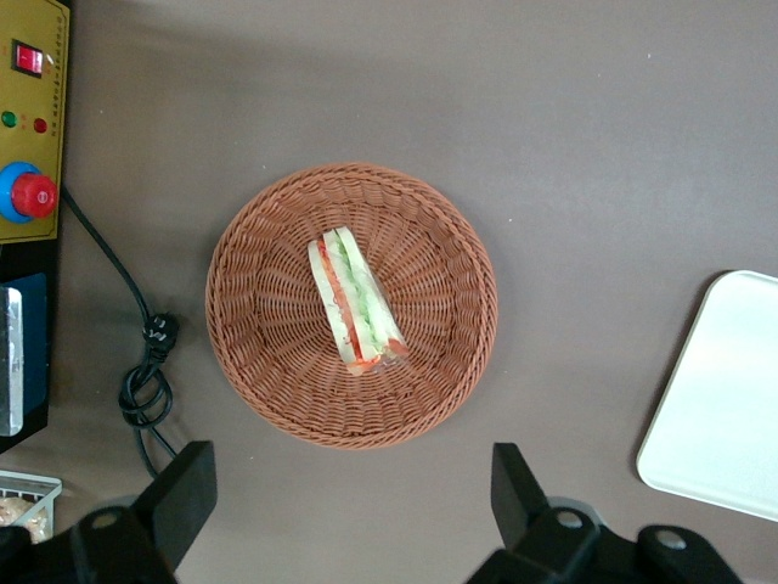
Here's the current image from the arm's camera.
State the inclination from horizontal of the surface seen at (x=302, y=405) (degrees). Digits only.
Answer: 49
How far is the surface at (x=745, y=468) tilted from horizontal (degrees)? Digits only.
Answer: 1
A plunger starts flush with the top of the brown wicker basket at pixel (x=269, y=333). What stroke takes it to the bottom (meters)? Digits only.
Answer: 0.05
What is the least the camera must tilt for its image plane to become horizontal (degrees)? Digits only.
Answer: 10
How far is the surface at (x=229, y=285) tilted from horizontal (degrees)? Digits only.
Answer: 54
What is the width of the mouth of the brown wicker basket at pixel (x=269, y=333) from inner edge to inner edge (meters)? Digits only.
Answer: 0.27
